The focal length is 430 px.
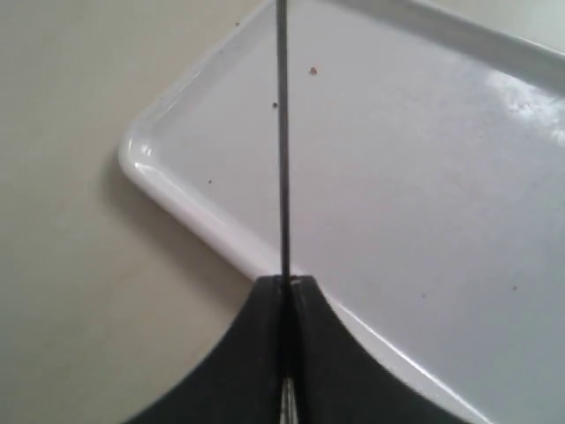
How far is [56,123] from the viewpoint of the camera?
0.27 metres

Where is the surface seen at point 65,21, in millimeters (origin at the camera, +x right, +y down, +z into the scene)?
(-156, -124, 319)

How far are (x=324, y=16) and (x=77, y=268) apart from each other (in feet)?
0.69

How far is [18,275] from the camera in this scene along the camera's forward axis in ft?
0.73

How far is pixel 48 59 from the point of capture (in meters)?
0.30

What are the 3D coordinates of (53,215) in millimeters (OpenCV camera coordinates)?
(-123, 13, 237)

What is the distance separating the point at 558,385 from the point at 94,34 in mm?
332

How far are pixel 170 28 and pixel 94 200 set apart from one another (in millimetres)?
134

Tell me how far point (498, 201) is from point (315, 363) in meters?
0.17

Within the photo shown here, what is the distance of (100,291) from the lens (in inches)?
8.33

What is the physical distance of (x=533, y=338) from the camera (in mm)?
179

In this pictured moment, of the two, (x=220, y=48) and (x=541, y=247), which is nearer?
(x=541, y=247)

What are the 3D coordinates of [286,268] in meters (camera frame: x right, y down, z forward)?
(0.003, 0.035, 0.202)

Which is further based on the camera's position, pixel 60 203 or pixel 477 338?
pixel 60 203

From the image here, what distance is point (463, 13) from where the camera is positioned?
0.863 feet

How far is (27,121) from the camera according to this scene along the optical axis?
0.27 meters

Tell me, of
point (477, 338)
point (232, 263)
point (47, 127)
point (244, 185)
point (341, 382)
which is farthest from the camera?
point (47, 127)

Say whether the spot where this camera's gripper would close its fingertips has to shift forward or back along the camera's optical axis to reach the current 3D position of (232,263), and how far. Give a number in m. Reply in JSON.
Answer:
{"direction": "forward", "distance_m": 0.087}

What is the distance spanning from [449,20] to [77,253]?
0.25 m

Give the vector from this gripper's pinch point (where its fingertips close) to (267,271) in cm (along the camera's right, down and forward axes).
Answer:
(-0.8, 0.5, 8.2)

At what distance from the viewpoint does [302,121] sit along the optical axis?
24.5 centimetres

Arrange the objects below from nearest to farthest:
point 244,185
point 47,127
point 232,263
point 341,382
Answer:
1. point 341,382
2. point 232,263
3. point 244,185
4. point 47,127

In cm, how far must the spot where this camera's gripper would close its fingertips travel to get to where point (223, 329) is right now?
8.5

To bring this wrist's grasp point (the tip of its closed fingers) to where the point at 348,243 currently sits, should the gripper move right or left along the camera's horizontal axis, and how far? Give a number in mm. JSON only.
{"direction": "right", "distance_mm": 31}

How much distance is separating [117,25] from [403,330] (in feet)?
0.89

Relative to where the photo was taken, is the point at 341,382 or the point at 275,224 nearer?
the point at 341,382

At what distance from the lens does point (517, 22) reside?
0.847 feet
